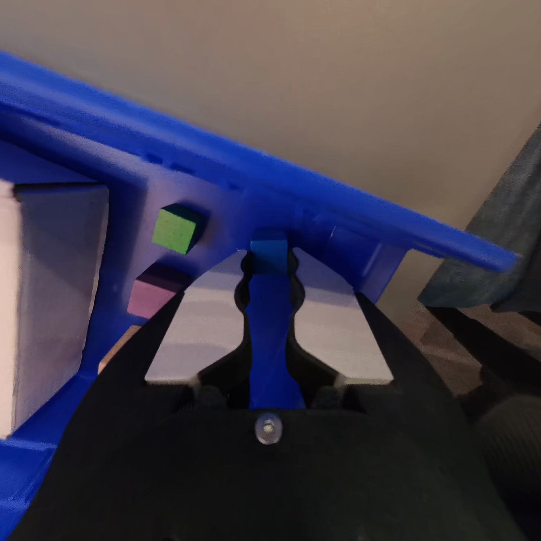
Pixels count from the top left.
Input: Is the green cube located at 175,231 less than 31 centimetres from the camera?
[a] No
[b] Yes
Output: [b]
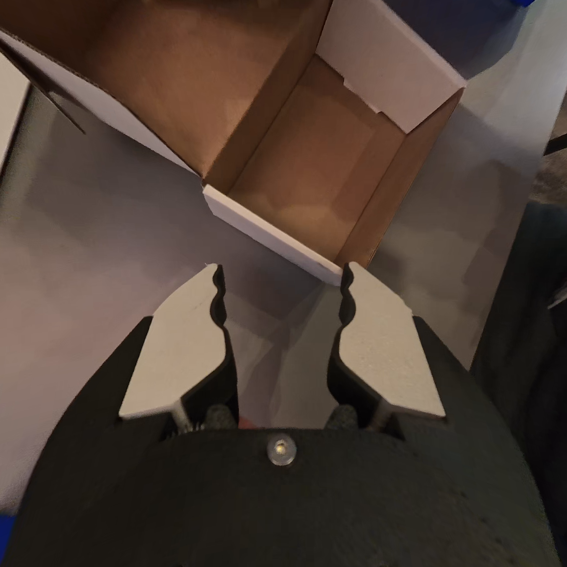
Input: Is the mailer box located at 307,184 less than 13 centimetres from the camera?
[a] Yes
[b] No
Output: [b]
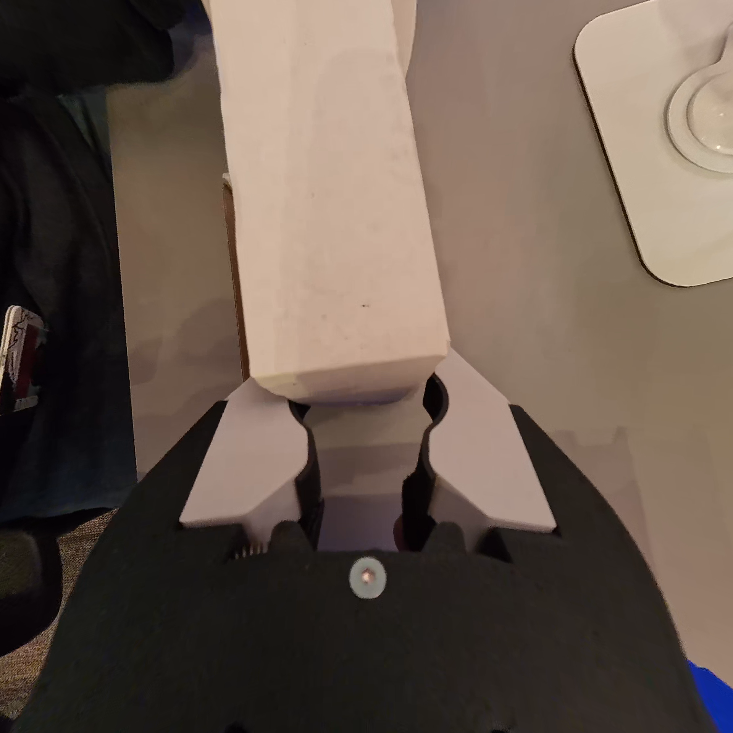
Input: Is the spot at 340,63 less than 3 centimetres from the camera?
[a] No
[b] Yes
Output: [a]
